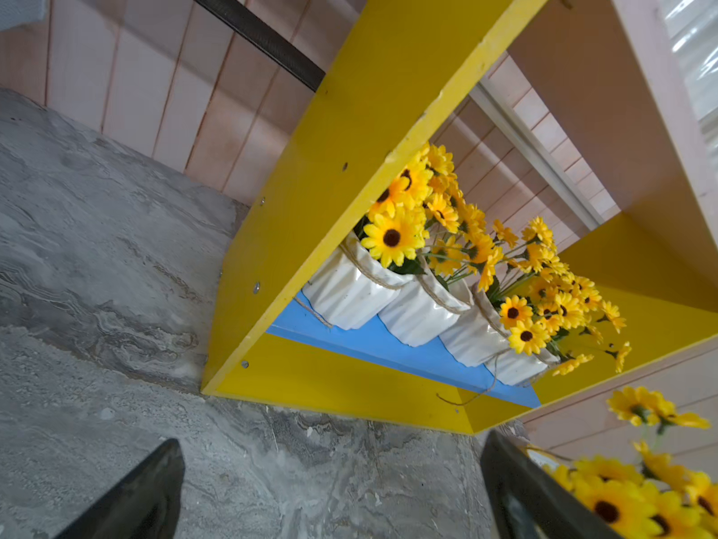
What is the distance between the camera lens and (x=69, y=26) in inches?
13.57

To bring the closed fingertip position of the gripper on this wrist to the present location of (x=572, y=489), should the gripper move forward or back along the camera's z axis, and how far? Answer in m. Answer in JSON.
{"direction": "forward", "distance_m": 0.101}

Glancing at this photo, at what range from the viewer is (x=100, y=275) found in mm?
309

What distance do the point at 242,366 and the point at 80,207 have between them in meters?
0.27

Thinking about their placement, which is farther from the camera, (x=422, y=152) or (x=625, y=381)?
(x=625, y=381)

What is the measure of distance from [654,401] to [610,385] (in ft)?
2.02

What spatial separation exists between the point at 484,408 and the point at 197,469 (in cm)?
48.7

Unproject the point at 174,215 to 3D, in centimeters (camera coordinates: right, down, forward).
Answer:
(-27.4, -7.5, 42.4)

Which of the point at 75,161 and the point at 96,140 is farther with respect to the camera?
the point at 96,140

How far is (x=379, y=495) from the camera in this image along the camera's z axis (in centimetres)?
38.2

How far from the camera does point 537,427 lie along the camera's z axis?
81.1 centimetres

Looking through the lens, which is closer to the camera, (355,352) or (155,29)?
(355,352)

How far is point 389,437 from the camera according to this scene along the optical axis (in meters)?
0.45

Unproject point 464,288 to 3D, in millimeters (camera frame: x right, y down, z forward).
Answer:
(122, 22, 368)

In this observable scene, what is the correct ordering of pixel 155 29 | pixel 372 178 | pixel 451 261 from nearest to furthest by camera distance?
pixel 372 178 → pixel 451 261 → pixel 155 29

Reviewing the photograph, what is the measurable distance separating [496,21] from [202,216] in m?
0.45

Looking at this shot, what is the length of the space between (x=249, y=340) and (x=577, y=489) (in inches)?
9.62

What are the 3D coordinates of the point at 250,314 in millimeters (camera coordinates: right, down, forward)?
(-95, 37, 254)

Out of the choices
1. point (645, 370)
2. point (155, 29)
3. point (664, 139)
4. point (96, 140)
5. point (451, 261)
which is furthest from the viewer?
point (645, 370)

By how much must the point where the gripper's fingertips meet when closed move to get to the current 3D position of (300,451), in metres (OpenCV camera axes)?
(-0.062, 0.148, 0.252)

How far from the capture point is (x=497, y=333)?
382mm

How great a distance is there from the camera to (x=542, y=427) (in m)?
0.80

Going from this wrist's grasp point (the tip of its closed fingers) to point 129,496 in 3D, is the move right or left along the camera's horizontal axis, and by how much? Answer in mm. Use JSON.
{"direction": "left", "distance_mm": 43}

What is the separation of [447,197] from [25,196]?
451 millimetres

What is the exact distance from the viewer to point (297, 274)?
206mm

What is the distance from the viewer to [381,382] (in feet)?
1.60

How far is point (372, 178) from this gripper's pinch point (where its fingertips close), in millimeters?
123
